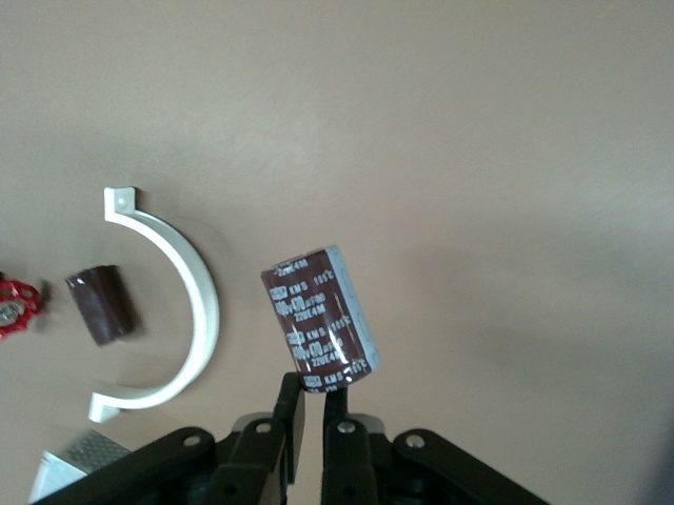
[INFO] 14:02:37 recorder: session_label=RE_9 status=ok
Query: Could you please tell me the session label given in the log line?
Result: The session label is RE_9.
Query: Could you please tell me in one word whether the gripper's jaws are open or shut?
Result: Open
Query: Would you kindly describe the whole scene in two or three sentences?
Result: Two black gripper jaws reach in from the bottom of the view over a plain beige surface, with a brown cylinder with white printing at their tips. To the left are a white curved bracket, a smaller dark brown object and a red round object partly cut off by the edge. A silver and white block-like object is partly visible at the lower left.
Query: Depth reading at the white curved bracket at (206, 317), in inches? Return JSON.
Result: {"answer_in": 12.2}
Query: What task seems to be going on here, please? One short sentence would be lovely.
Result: The gripper seems to be picking up or placing a brown printed cylinder.
